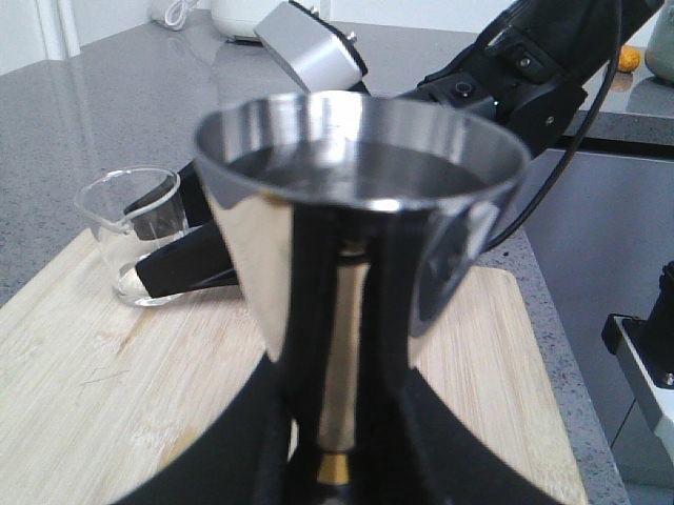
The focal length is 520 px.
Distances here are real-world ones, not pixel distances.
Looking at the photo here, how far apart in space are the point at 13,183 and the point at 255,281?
44.0 centimetres

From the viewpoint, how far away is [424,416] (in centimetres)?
8.0

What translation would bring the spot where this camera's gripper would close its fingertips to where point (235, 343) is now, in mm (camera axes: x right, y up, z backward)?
(-50, -23, -143)

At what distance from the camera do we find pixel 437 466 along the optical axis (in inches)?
2.64

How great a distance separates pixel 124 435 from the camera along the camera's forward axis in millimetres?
211

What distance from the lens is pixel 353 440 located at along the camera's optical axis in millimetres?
83

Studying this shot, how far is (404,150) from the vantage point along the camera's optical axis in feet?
0.32

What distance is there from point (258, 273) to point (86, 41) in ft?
3.09

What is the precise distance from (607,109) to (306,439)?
2.603ft

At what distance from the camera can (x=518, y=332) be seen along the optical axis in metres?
0.28

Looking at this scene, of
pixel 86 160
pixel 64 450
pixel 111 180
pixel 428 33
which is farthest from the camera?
pixel 428 33

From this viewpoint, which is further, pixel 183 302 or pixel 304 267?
pixel 183 302

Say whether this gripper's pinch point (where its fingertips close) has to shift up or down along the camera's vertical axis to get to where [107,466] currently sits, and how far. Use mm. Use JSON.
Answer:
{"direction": "down", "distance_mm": 56}

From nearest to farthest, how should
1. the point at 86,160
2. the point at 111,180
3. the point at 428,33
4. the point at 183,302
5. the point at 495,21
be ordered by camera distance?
1. the point at 111,180
2. the point at 183,302
3. the point at 495,21
4. the point at 86,160
5. the point at 428,33

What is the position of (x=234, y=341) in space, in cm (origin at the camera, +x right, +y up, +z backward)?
(-5.2, -5.5, -26.1)

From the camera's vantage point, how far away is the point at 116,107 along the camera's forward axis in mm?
605

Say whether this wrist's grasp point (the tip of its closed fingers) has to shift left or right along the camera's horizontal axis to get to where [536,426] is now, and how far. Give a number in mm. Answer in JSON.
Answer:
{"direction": "right", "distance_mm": 88}

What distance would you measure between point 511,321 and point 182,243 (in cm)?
18.2

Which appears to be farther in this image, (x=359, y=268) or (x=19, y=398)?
(x=19, y=398)

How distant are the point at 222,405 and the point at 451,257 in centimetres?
18.5

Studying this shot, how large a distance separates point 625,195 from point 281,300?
82.0cm

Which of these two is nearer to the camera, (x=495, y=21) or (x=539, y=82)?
(x=539, y=82)

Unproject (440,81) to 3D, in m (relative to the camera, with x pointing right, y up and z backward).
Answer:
(0.059, 0.086, -0.299)

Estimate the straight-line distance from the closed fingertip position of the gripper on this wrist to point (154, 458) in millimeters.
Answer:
125

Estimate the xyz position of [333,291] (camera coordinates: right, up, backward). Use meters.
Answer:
(-0.001, -0.008, -0.066)

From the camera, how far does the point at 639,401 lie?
0.41 metres

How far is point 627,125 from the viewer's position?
739 mm
